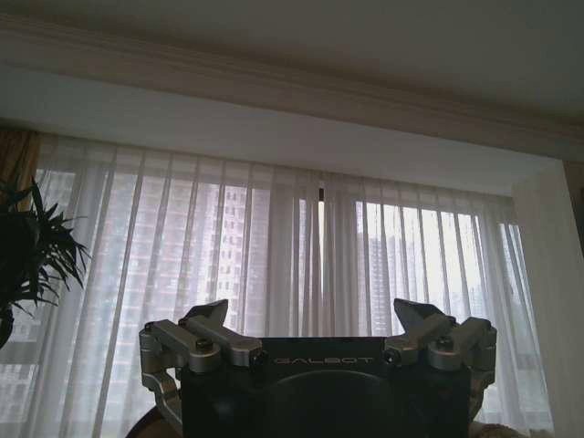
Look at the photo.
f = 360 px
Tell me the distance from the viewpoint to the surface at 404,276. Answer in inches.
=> Approx. 106.9 in
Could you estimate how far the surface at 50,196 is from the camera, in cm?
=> Approx. 226.9 cm
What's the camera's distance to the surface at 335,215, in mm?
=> Approx. 2729 mm
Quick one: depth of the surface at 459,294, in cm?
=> Approx. 276.9 cm
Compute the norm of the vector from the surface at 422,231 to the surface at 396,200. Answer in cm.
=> Approx. 32.2 cm
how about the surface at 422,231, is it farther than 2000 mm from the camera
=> Yep
